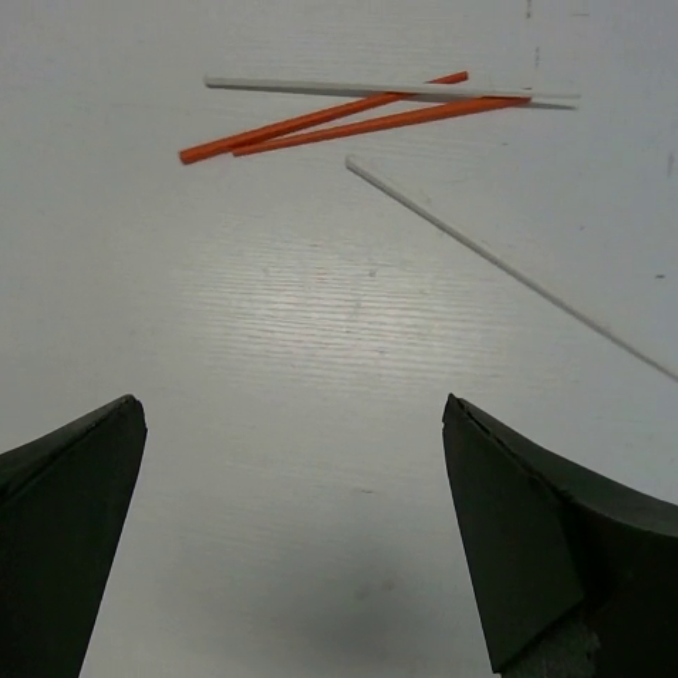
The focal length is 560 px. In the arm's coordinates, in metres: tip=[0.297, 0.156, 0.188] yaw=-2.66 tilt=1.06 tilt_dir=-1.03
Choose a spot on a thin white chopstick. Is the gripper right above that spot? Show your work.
Thin white chopstick: pixel (364, 169)
Spot straight below the gripper: (336, 428)
Offset right in the picture: about 0.017 m
Offset up in the picture: about 0.157 m
Picture right, in the arm's axes = (cos(yaw), sin(yaw)) = (cos(-2.66), sin(-2.66)) = (-0.886, -0.463)
Picture up, in the arm's axes = (-sin(yaw), cos(yaw)) = (0.463, -0.886)
Move = offset right * picture right + offset up * picture up = 0.017 * (-0.886, -0.463) + 0.157 * (0.463, -0.886) = (0.058, -0.147) m
New position = tip + move = (0.297, 0.156) + (0.058, -0.147) = (0.355, 0.009) m
Length of the move = sqrt(0.058^2 + (-0.147)^2) = 0.158 m
Lined up (within 0.02 m)? 0.158 >= 0.02, so no
